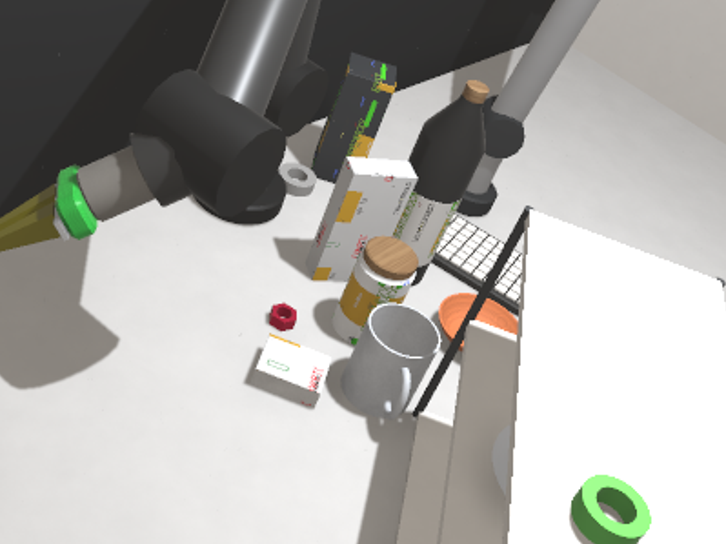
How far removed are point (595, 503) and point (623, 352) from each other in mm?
213

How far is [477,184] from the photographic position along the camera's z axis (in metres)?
1.607

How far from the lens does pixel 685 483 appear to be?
819 millimetres

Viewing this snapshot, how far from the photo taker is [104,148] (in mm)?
1340

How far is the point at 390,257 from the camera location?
1247 mm

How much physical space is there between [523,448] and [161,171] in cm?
43.7

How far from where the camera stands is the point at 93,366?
3.745ft

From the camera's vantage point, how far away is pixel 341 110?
149.0 centimetres

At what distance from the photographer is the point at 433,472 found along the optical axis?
1180 millimetres

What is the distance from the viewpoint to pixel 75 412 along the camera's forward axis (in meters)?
1.086

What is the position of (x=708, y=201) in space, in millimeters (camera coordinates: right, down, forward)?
(646, -134, 1930)

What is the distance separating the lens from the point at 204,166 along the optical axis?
955 millimetres

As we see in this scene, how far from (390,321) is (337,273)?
16.6cm

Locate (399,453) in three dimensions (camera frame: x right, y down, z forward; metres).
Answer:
(0.042, 0.216, 1.199)

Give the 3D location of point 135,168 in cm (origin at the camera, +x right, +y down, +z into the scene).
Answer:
(-22.5, -10.2, 97.9)
